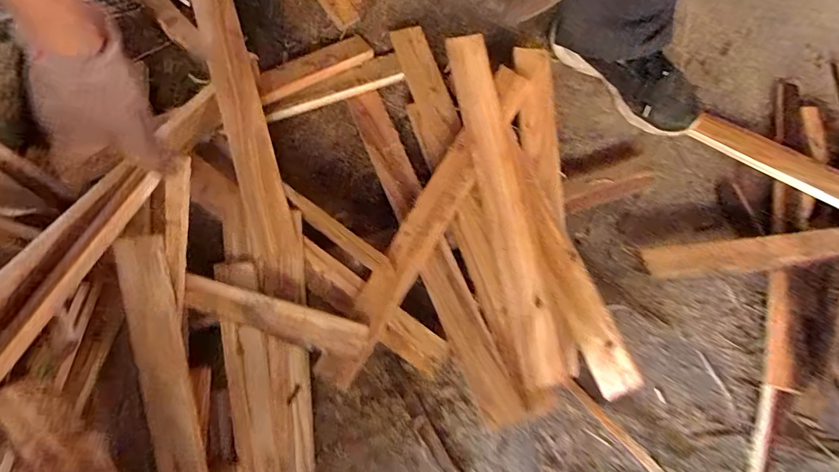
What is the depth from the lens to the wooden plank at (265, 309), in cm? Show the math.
Opposite edges: (185, 290), (365, 344)
Real size across the view ≈ 24.0 cm
Size in the image = √((365 − 185)² + (344 − 290)²) = 188 px
Focal length ≈ 440 px
Depth = focal length × real size ÷ size in the image = 440 × 24.0 ÷ 188 = 56.2 cm
